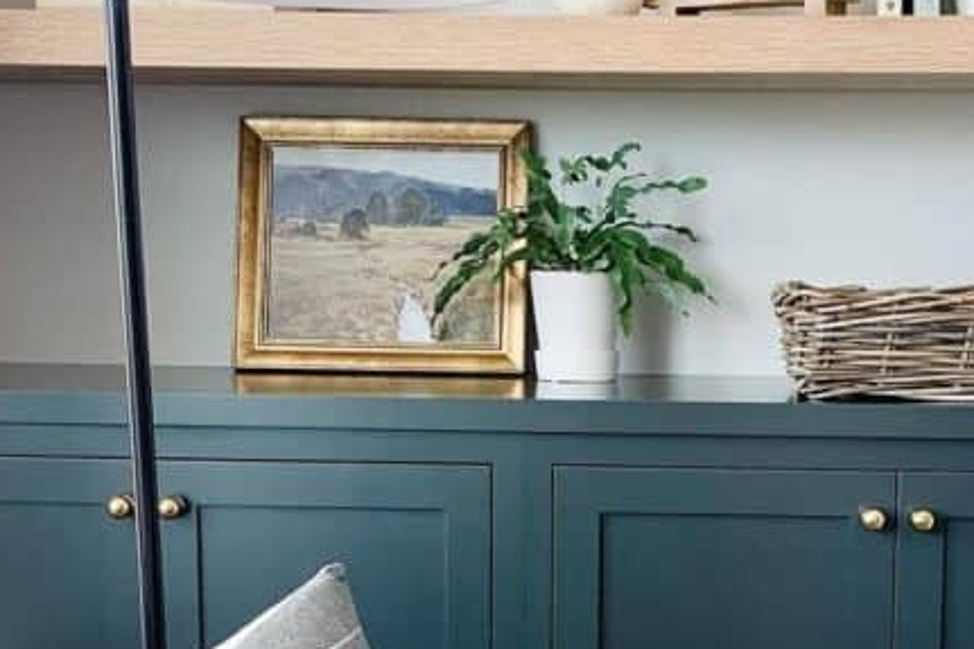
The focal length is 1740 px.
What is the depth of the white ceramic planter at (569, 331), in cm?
234.0
